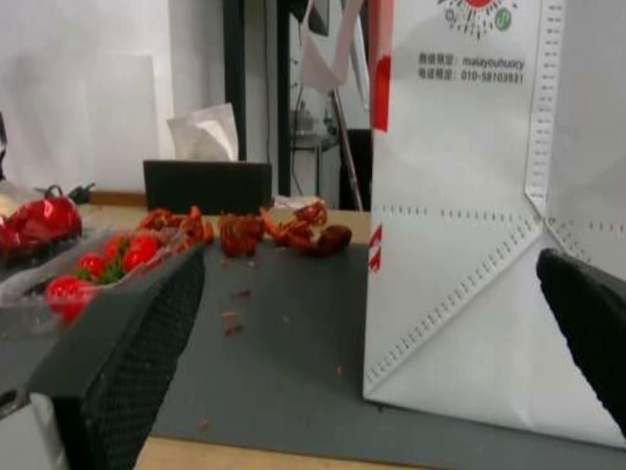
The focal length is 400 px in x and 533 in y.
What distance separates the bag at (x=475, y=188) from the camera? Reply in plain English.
The scene depth at the bag at (x=475, y=188) is 23 cm.
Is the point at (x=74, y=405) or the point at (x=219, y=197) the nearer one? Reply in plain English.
Comparing the point at (x=74, y=405) with the point at (x=219, y=197), the nearer to the camera is the point at (x=74, y=405).
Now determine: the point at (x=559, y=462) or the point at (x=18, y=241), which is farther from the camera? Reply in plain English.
Depth comparison of the point at (x=559, y=462) and the point at (x=18, y=241): the farther is the point at (x=18, y=241).
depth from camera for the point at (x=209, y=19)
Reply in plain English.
Looking through the camera, the point at (x=209, y=19) is about 104 cm away.
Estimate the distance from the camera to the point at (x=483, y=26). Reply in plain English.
The range from the camera to the point at (x=483, y=26) is 21 cm.
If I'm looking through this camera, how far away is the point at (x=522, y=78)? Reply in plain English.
Measured from the camera, the point at (x=522, y=78) is 21 cm away.
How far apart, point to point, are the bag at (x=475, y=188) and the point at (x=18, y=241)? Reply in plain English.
The point at (x=18, y=241) lies at a distance from the bag at (x=475, y=188) of about 54 cm.
